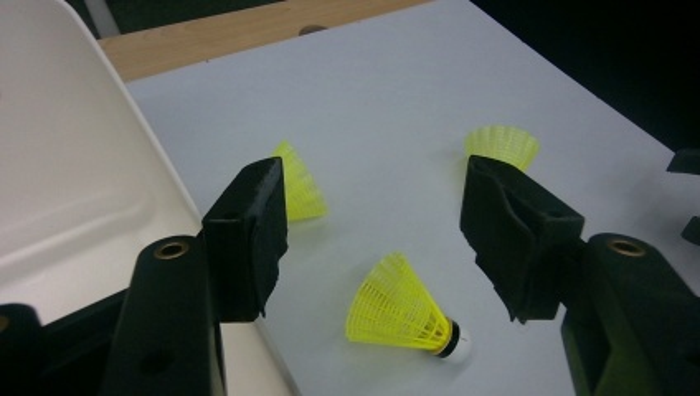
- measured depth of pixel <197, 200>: 0.280 m
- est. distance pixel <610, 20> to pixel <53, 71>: 0.663 m
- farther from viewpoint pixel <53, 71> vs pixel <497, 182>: pixel <53, 71>
